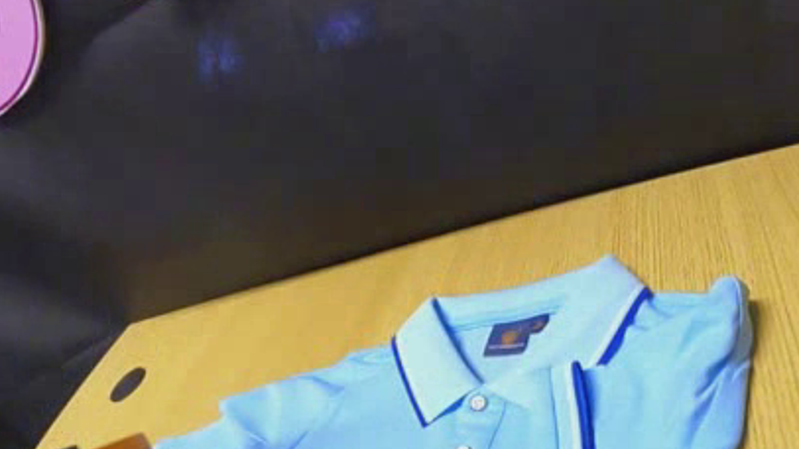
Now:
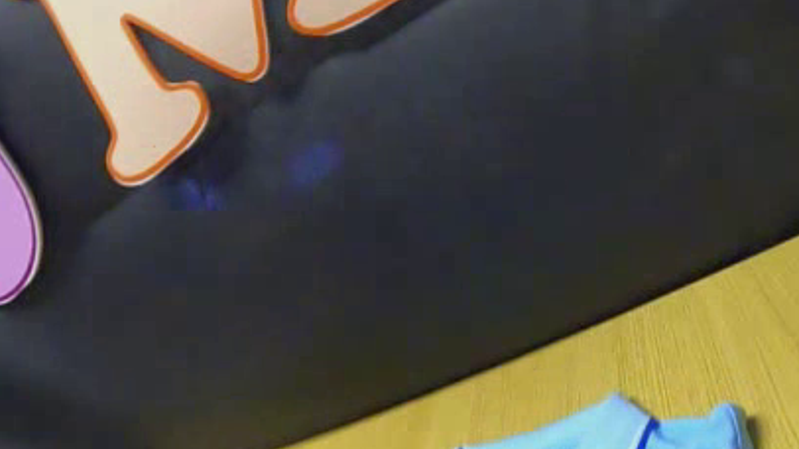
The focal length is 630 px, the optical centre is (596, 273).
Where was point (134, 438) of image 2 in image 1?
[103, 272]
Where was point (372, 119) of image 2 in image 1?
out of view
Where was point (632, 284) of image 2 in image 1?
[644, 159]
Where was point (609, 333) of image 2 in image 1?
[610, 206]
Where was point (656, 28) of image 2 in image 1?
out of view
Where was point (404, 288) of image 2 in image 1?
[406, 131]
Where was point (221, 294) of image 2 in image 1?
[216, 123]
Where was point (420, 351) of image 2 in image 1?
[410, 201]
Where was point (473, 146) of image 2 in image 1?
out of view
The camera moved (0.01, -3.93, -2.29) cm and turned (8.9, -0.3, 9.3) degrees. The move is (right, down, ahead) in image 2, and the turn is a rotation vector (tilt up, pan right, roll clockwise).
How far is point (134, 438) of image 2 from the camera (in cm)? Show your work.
In image 1: (103, 272)
Lens distortion: too large to triangulate
Depth ≈ 49.9 cm
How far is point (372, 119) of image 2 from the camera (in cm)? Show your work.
In image 1: out of view, so can't triangulate
Depth ≈ 41.6 cm
